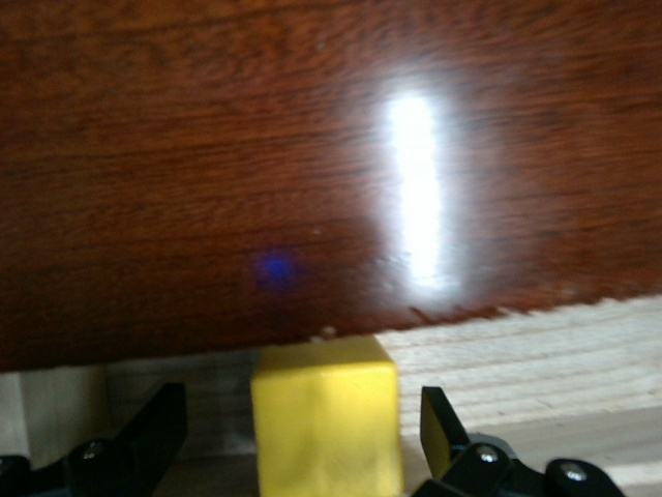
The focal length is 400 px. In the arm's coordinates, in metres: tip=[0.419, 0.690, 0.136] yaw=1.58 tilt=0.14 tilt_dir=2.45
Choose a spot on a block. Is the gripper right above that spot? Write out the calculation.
Block: pixel (326, 414)
Going straight down, the gripper lands at: (307, 395)
Error right in the picture ~ 0.005 m
Error up in the picture ~ 0.006 m (measured parallel to the ground, though from here the point appears below the landing spot)
Picture right, in the arm's axes = (cos(yaw), sin(yaw)) = (cos(1.58), sin(1.58)) = (-0.009, 1.000)
Picture up, in the arm's axes = (-sin(yaw), cos(yaw)) = (-1.000, -0.009)
Move = error right * picture right + error up * picture up = 0.005 * (-0.009, 1.000) + 0.006 * (-1.000, -0.009) = (-0.006, 0.005) m
Goal = tip + move = (0.419, 0.690) + (-0.006, 0.005) = (0.413, 0.695) m
Distance to move = sqrt((-0.006)**2 + 0.005**2) = 0.008 m
Lined up (within 0.02 m)? 0.008 < 0.02, so yes
